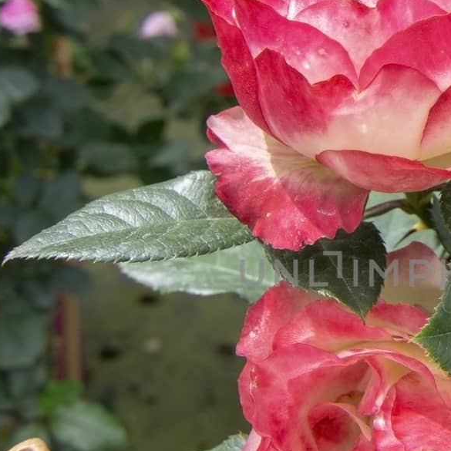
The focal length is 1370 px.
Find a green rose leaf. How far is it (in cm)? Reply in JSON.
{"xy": [143, 225], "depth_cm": 32.6}
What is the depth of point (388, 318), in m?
0.327
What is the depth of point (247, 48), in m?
0.305
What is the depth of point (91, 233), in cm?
31.9
